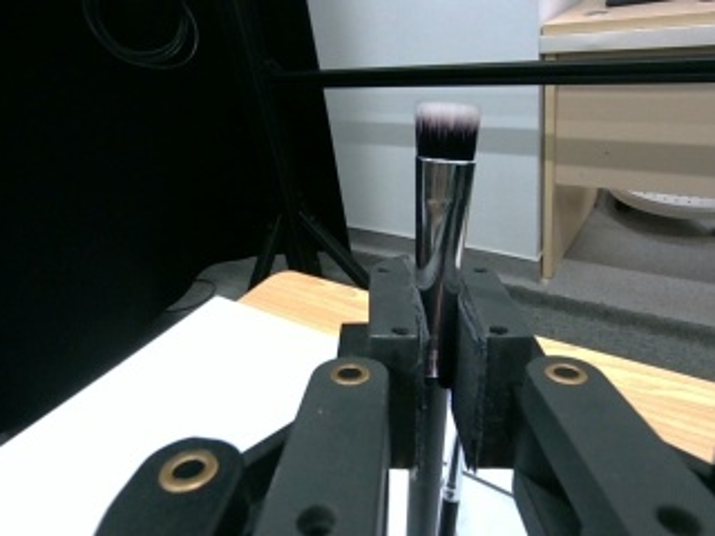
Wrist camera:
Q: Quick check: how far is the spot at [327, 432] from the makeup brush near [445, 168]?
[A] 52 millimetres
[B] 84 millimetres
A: [A]
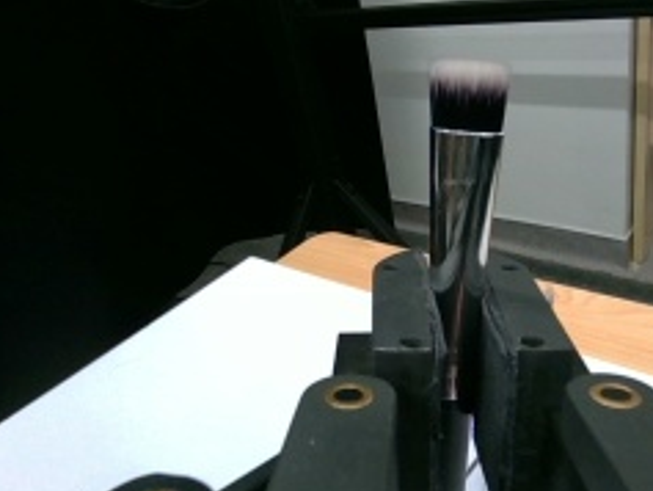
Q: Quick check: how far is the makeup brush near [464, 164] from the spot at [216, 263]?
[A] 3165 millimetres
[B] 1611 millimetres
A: [B]
